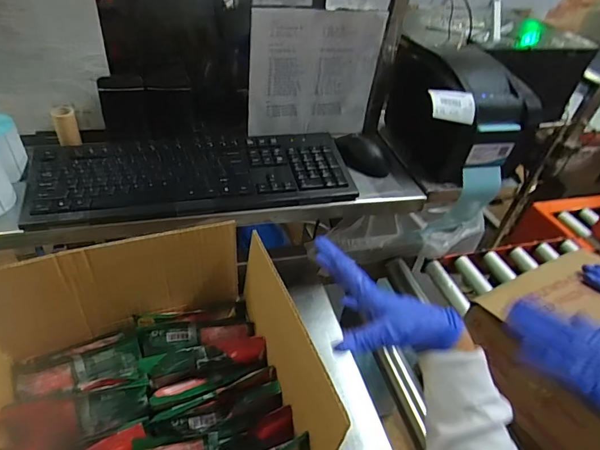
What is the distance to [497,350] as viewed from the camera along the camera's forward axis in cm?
57.5

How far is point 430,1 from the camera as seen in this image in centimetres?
118.0

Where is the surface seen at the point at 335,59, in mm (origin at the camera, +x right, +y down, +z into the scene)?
(58, -271, 680)

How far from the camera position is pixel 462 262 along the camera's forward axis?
86.5 cm

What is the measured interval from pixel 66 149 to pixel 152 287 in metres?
0.243

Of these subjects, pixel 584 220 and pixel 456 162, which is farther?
pixel 584 220

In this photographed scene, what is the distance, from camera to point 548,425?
0.549m

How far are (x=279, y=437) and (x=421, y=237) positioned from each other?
0.541 metres

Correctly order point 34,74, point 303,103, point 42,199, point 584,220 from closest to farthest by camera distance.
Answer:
point 42,199, point 34,74, point 303,103, point 584,220

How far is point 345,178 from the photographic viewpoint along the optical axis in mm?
622

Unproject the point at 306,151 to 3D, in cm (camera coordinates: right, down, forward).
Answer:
(1.0, -11.5, 65.1)

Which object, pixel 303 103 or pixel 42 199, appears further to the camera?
pixel 303 103

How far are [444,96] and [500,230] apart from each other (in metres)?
1.556

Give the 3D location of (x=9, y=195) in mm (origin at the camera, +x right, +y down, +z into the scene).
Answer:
(-384, -39, 525)

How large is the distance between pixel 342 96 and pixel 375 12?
0.140 meters

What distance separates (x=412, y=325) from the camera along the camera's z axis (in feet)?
1.317

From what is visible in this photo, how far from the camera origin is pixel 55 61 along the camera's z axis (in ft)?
1.826

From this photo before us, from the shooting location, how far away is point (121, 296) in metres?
0.519

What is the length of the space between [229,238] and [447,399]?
299 millimetres

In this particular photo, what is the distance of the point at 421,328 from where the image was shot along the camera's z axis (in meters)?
0.403

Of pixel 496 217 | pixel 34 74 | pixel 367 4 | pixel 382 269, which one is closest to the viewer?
pixel 34 74

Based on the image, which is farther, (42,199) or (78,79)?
(78,79)

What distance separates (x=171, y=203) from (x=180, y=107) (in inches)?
6.33
